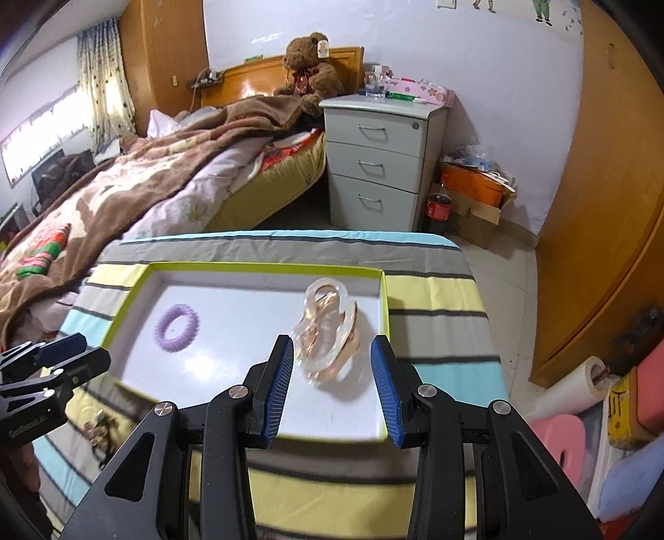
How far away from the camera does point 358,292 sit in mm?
252

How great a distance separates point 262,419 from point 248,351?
158mm

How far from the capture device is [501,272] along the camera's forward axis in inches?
36.75

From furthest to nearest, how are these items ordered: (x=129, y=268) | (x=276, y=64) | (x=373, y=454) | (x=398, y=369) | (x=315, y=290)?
(x=276, y=64), (x=129, y=268), (x=315, y=290), (x=373, y=454), (x=398, y=369)

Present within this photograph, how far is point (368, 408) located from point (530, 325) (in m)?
0.936

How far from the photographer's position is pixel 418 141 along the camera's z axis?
706 mm

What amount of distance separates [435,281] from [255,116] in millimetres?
964

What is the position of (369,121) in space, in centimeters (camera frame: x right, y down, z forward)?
(13.5, -53.4, 74.4)

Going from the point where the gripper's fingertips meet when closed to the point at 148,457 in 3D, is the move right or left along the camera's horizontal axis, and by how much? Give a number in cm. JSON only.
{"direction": "left", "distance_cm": 5.4}

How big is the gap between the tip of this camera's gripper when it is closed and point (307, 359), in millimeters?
49

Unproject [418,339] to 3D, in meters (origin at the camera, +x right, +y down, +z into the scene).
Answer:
(0.080, 0.055, 0.217)

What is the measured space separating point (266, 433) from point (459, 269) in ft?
0.904

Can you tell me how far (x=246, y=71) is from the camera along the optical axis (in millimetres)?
1224

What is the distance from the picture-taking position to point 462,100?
828 mm

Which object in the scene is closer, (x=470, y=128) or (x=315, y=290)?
(x=315, y=290)

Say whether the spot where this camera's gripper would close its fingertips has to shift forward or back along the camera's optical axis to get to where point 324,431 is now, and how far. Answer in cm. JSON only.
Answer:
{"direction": "forward", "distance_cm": 3.7}

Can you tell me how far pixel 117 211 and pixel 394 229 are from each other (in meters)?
0.992

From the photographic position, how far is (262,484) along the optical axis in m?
0.137

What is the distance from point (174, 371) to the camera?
7.76 inches

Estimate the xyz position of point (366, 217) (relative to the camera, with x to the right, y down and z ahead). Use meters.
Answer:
(0.150, -0.257, 1.036)

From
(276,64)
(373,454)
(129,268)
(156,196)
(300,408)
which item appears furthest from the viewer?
(276,64)

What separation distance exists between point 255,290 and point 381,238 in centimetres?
16.6

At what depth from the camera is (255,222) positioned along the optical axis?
2.679 ft

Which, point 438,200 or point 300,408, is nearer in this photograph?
point 300,408

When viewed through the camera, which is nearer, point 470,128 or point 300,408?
point 300,408

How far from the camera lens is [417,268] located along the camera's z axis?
0.911ft

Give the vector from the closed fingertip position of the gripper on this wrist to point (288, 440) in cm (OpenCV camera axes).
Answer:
(-3.2, 8.4, 3.3)
